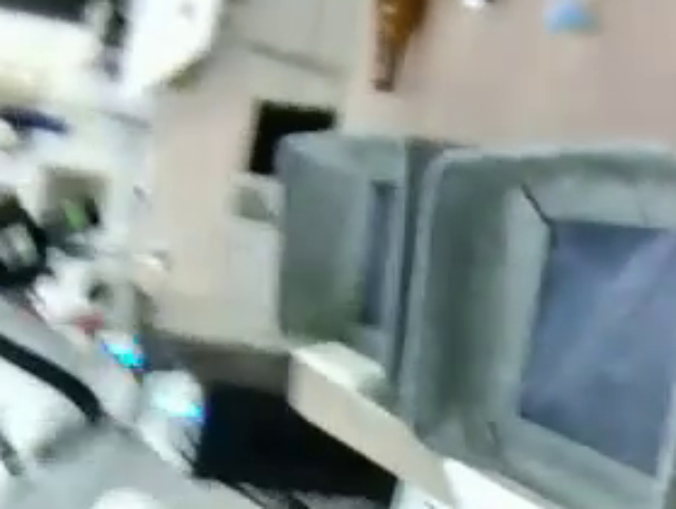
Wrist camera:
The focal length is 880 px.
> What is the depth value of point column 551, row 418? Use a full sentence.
The z-distance from the camera to point column 551, row 418 is 64.1 centimeters.
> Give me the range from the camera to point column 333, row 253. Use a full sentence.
Along the camera's viewing axis, point column 333, row 253 is 99.7 centimeters out.
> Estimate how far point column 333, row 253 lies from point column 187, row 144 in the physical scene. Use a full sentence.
Between point column 187, row 144 and point column 333, row 253, the distance is 166.1 centimeters.
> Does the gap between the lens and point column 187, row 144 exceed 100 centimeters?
yes
